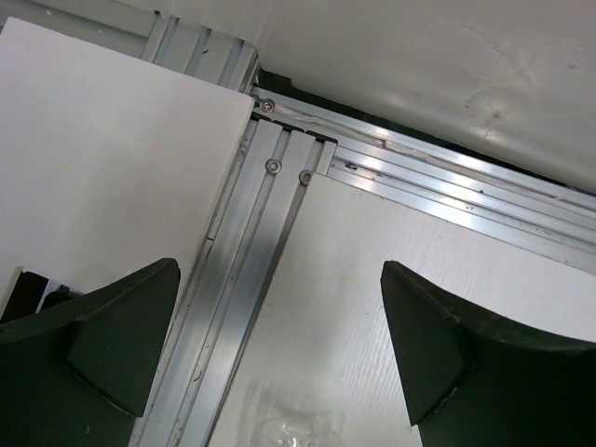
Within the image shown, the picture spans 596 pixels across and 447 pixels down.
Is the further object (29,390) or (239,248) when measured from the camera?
(239,248)

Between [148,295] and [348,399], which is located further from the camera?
[348,399]

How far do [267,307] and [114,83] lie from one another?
0.725ft

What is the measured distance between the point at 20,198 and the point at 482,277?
37.1cm

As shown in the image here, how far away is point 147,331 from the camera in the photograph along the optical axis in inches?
4.80

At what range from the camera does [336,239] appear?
284 mm

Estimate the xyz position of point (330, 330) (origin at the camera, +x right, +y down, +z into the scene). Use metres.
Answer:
(0.030, 0.078, 0.277)

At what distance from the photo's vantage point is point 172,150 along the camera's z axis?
0.29 metres

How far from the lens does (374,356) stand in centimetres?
27.4

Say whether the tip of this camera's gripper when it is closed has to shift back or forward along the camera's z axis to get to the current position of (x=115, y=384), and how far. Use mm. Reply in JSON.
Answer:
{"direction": "back", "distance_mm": 49}

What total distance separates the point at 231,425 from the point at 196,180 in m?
0.19

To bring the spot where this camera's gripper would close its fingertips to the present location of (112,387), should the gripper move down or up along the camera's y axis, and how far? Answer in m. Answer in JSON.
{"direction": "down", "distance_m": 0.027}

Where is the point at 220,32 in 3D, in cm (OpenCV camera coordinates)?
(-5.9, -16.3, 30.3)

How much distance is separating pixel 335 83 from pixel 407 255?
15.9cm

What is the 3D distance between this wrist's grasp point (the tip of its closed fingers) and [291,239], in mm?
136

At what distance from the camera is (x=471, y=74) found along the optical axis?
231 millimetres

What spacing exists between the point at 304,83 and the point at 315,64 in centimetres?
4.1

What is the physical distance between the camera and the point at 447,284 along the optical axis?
0.28 metres

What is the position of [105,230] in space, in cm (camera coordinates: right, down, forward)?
(-14.6, 0.3, 28.6)

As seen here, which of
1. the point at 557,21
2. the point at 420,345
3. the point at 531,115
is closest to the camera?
the point at 420,345

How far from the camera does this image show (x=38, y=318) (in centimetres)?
8.7

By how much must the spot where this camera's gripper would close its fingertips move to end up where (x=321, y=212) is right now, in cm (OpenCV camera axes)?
(2.9, -2.8, 13.7)

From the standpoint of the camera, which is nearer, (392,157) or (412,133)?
(392,157)

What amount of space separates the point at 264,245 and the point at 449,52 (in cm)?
18.8

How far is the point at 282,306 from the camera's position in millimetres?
280

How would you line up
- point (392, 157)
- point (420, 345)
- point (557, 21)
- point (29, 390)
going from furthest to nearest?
point (392, 157) > point (557, 21) > point (420, 345) > point (29, 390)

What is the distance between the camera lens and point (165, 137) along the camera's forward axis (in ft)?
0.96
